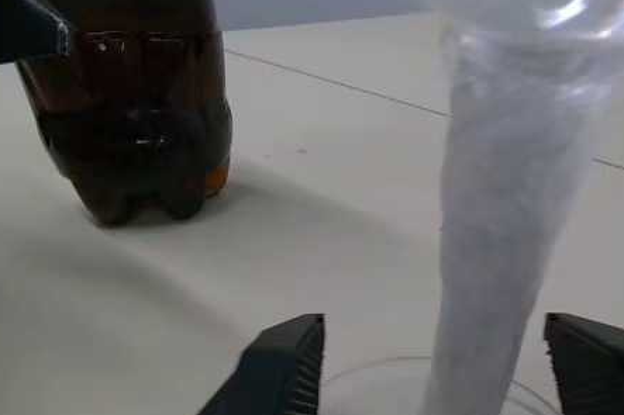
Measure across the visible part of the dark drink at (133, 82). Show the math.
Real span ≈ 6.7 cm
Edges: (30, 97), (222, 70)
Span in the image = √((222 - 30)² + (97 - 70)²) = 194 px
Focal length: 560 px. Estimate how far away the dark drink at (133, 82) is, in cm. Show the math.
Depth = focal length · real span / span in the image = 560 · 6.7 / 194 = 19.3 cm
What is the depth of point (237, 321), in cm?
16.6
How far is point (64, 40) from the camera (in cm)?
12.4
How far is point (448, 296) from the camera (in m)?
0.082
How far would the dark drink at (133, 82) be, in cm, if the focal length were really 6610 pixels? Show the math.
Depth = focal length · real span / span in the image = 6610 · 6.7 / 194 = 228.3 cm
